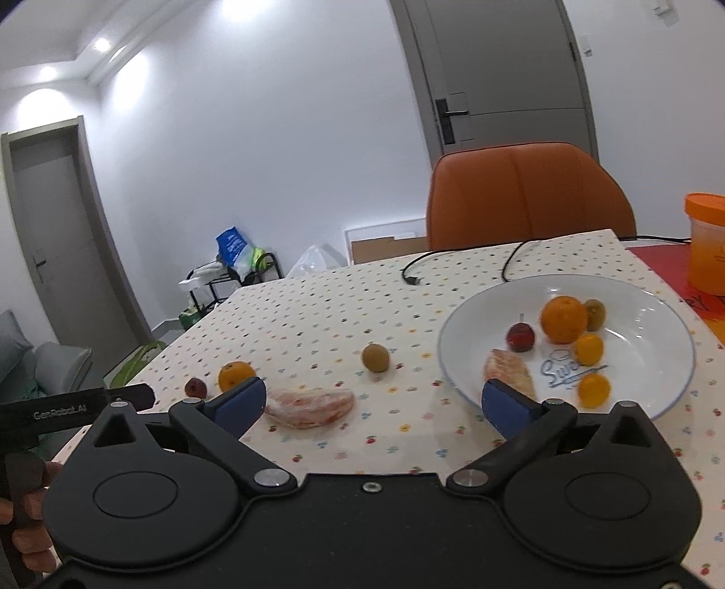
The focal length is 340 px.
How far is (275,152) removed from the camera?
171.7 cm

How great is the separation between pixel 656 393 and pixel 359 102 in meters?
1.735

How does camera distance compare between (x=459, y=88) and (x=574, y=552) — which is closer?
(x=574, y=552)

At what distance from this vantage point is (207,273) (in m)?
1.945

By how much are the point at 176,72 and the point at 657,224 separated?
272.3cm

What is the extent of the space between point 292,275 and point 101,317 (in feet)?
5.846

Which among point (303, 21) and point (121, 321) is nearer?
point (303, 21)

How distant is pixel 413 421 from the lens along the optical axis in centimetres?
23.5

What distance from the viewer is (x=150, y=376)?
0.384 metres

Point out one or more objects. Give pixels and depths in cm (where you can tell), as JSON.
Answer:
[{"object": "red fruit", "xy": [520, 336], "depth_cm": 26.2}, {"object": "white plate", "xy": [653, 326], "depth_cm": 20.9}, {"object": "orange-lidded jar", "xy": [707, 245]}]

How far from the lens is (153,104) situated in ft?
5.552

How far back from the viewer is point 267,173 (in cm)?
178.5

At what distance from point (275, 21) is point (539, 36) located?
4.581 ft

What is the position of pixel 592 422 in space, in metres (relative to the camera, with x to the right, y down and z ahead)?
(0.059, 0.033, 0.073)

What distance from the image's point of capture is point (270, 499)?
2.00 inches

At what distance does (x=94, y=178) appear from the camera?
1871mm

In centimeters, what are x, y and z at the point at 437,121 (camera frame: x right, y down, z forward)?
(31.5, -86.6, 146.4)

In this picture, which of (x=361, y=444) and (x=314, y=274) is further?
(x=314, y=274)
